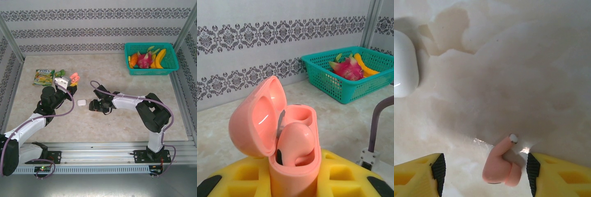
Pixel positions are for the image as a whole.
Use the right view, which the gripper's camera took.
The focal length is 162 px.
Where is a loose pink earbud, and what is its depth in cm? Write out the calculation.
Location: (500, 166)
Edges: (500, 182), (507, 136)
Apparent span = sqrt((507 - 500)^2 + (182 - 136)^2) = 47 px
Physical span ≈ 2.8 cm
Distance from the camera = focal length * physical span / apparent span = 162 * 2.8 / 47 = 9.7 cm
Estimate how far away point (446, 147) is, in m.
0.120
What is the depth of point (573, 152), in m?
0.082
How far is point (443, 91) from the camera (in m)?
0.109
